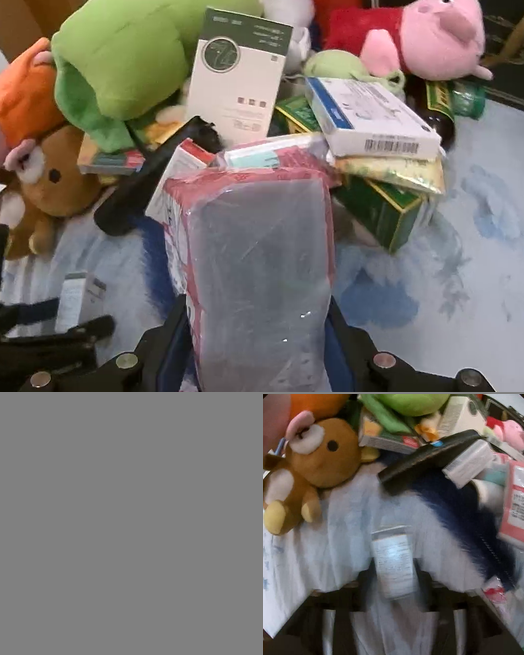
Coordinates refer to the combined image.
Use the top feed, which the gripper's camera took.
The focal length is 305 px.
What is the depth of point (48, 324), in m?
0.23
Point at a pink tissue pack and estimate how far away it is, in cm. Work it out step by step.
Pixel: (256, 280)
Edges: (186, 294), (334, 270)
Size in the image = sqrt((334 - 186)^2 + (294 - 270)^2) = 150 px
Real size: about 5.0 cm
Distance = focal length * real size / size in the image = 305 * 5.0 / 150 = 10.2 cm
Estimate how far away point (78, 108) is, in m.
0.24
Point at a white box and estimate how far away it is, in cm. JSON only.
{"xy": [79, 295], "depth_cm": 22.1}
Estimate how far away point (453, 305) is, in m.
0.18
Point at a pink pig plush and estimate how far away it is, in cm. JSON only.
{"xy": [434, 33], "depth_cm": 19.3}
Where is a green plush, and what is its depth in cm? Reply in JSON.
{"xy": [144, 49], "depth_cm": 20.7}
